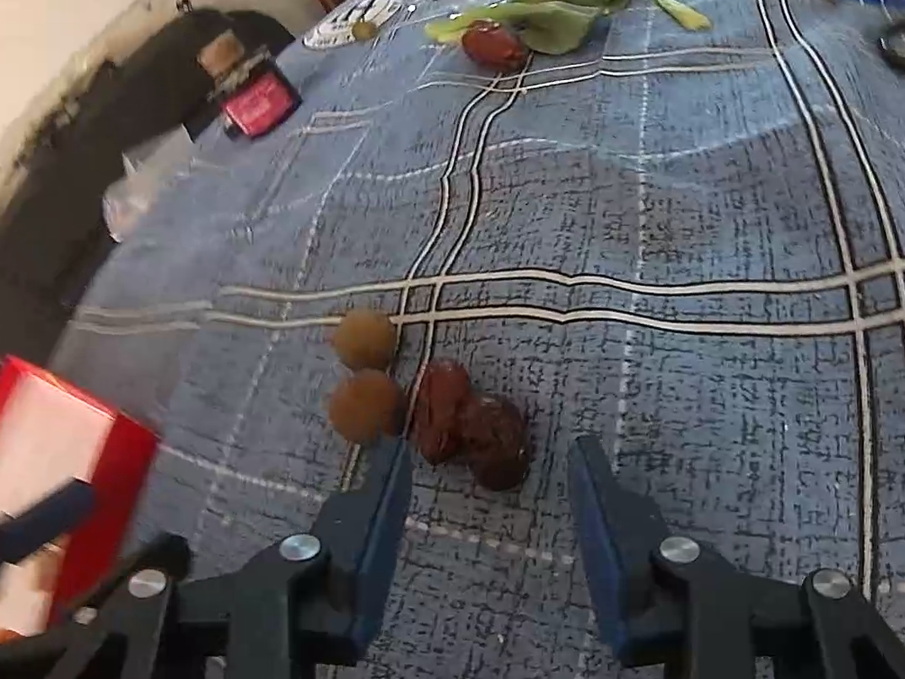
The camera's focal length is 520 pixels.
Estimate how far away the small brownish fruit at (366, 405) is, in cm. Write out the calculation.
True span ≈ 2.3 cm
Edge pixels: (366, 369), (366, 444)
Span in the image = 444 - 369 = 75 px
Distance from the camera = focal length * true span / span in the image = 520 * 2.3 / 75 = 15.9 cm
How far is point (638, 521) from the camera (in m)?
0.084
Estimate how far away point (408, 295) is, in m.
0.193
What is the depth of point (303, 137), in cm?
32.9
